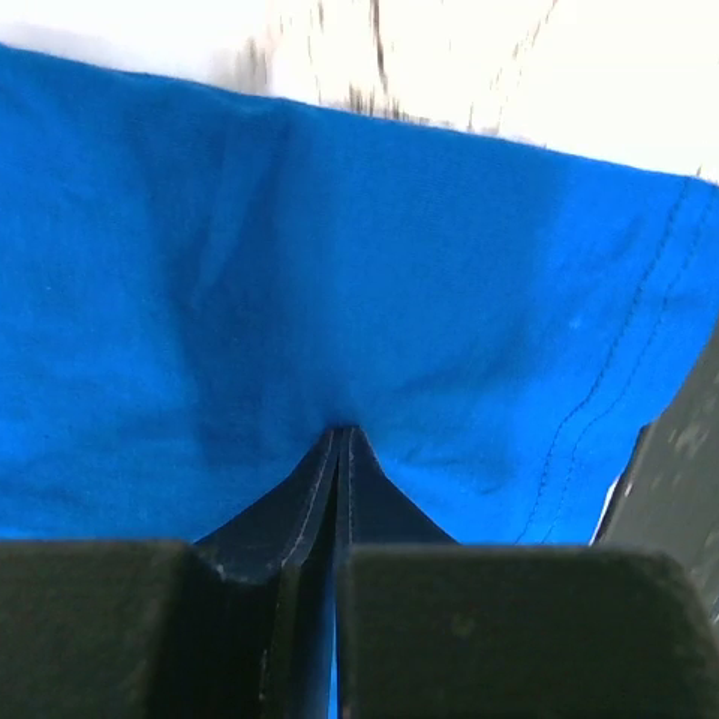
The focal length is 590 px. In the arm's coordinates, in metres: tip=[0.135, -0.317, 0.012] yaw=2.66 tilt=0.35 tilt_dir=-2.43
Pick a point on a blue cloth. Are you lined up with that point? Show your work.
Blue cloth: pixel (153, 280)
Spot straight below the gripper: (338, 433)
Offset right in the image ~ -0.038 m
Offset up in the image ~ 0.046 m
Image right, in the arm's axes = (cos(yaw), sin(yaw)) = (cos(2.66), sin(2.66)) = (-0.886, 0.463)
Image up, in the arm's axes = (-sin(yaw), cos(yaw)) = (-0.463, -0.886)
Move = offset right * image right + offset up * image up = -0.038 * (-0.886, 0.463) + 0.046 * (-0.463, -0.886) = (0.012, -0.058) m
Goal = tip + move = (0.135, -0.317) + (0.012, -0.058) = (0.147, -0.375) m
Length of the move = sqrt(0.012**2 + (-0.058)**2) = 0.059 m
Lined up (within 0.02 m)? 0.059 >= 0.02, so no
